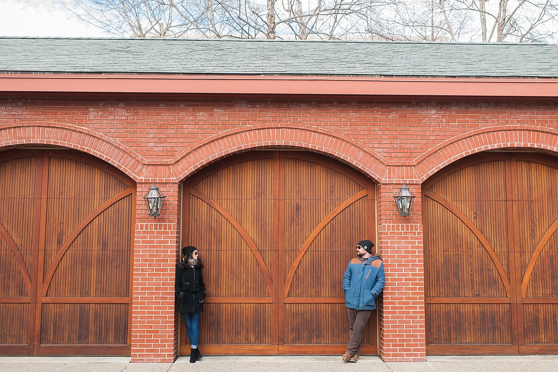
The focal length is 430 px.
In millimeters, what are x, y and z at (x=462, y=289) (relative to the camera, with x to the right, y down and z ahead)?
(2835, 1595, 6609)

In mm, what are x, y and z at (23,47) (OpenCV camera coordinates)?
(-4724, -2549, 7914)

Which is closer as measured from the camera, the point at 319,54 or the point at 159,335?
the point at 159,335

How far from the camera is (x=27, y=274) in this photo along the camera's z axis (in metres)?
6.51

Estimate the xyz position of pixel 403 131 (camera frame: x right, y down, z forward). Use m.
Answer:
(1.88, -0.82, 6.49)

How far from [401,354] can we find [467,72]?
435 centimetres

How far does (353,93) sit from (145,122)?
3.11 meters

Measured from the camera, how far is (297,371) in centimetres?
571

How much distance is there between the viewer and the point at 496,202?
266 inches

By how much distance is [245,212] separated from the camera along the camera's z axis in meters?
6.71

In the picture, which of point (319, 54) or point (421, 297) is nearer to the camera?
point (421, 297)

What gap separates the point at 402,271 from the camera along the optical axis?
6273 millimetres

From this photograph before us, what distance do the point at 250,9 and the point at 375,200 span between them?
12.7m

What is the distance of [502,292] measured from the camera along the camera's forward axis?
6625 mm

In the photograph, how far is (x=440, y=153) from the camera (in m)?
6.44

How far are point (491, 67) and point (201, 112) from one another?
468 cm

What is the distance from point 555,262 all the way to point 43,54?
903 cm

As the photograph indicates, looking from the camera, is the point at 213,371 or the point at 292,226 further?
the point at 292,226

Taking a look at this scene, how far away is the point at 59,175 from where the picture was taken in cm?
667

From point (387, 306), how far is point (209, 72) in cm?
429

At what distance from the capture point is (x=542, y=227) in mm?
6742
